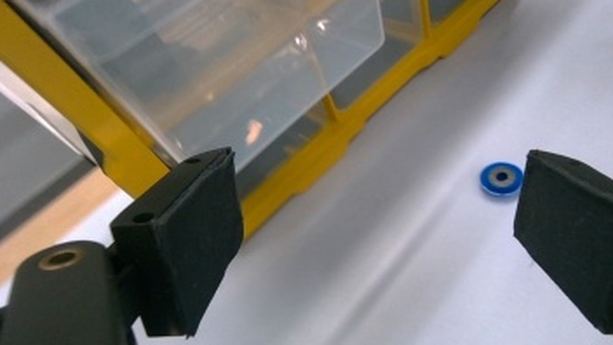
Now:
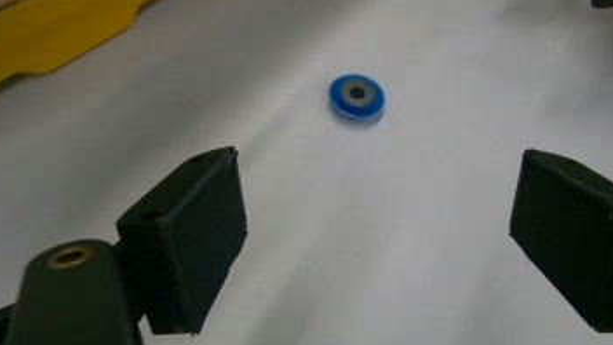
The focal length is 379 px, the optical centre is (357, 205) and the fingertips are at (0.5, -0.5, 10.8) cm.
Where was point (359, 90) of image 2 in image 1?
[503, 174]
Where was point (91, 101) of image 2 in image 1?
[327, 205]
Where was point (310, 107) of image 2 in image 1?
[466, 190]
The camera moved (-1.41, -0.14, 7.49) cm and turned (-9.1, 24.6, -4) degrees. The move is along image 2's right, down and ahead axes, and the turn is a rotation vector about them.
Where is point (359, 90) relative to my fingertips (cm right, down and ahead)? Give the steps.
Same point in image 1: (503, 174)
Lens distortion: small
Corrected for the turn = (503, 174) rotated by (9.1, -24.6, 4) degrees = (339, 120)
Parallax in y = 120 - 90 = 30 px
Pixels from centre = 120 - 205 = -85 px
Depth = (focal length * move down - pixels from centre * move ahead) / parallax = (379 * (-0.14) - (-85) * 7.49) / 30 = (-53.06 - (-636.65)) / 30 = 583.59 / 30 = 19.5 cm
Right of the camera = (x - centre x) * depth / focal length = (359 - 357) * 19.5 / 379 = 0.1 cm
Down from the camera = (y - centre y) * depth / focal length = (90 - 205) * 19.5 / 379 = -5.9 cm
From the fingertips = (right, down, depth) - fingertips = (0.1, -5.9, 19.5) - (0.5, -0.5, 10.8) = (-0.4, -5.4, 8.7) cm
Between the fingers? no
